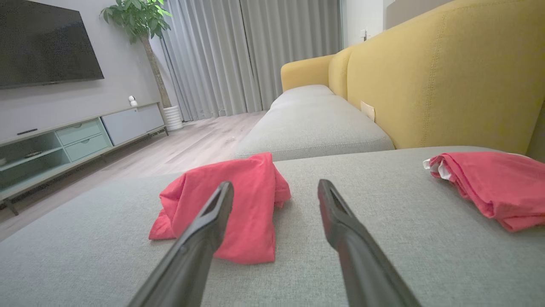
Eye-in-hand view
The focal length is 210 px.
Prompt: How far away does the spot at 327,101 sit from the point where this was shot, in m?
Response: About 1.256 meters from the camera.

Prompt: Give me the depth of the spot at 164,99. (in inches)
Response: 130.9 inches or so.

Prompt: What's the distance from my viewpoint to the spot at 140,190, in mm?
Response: About 475 millimeters.

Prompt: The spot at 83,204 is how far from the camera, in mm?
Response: It's about 464 millimeters away.

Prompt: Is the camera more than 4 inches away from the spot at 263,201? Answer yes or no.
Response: Yes

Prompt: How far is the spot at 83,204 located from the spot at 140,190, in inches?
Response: Roughly 5.3 inches in a straight line.

